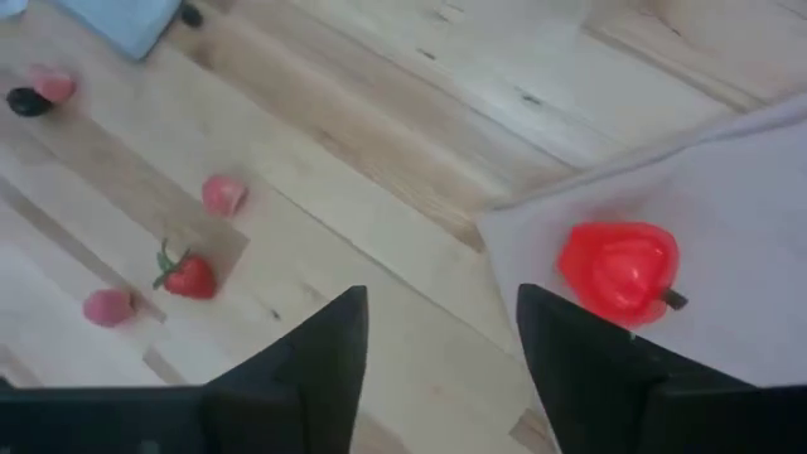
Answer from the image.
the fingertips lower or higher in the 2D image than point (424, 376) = higher
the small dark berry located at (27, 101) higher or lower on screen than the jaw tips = higher
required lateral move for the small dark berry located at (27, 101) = left
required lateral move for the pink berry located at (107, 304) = left
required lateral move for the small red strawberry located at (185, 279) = left
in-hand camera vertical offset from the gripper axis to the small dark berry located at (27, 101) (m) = up by 0.036
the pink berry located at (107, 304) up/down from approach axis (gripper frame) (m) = down by 0.106
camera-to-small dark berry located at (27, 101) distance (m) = 0.333
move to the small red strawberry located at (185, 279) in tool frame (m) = left by 0.165, down by 0.079 and forward by 0.161
